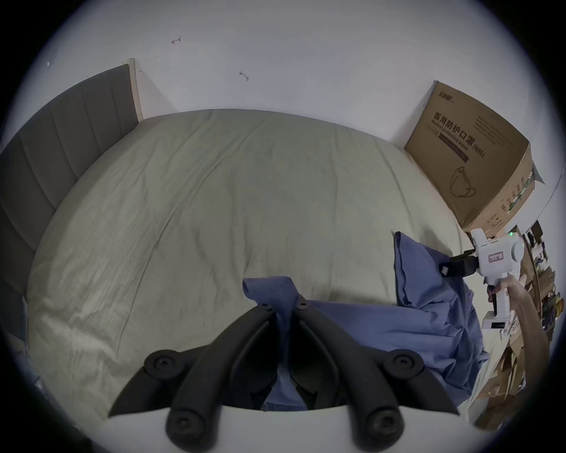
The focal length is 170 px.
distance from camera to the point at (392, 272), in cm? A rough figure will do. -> Roughly 25 centimeters
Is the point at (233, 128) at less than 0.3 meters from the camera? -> Nope
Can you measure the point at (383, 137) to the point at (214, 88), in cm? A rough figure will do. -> Roughly 89 centimeters
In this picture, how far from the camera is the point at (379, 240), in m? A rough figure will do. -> Roughly 0.28 meters
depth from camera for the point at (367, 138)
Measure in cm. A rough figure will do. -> Roughly 65 centimeters
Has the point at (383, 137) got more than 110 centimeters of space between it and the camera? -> Nope
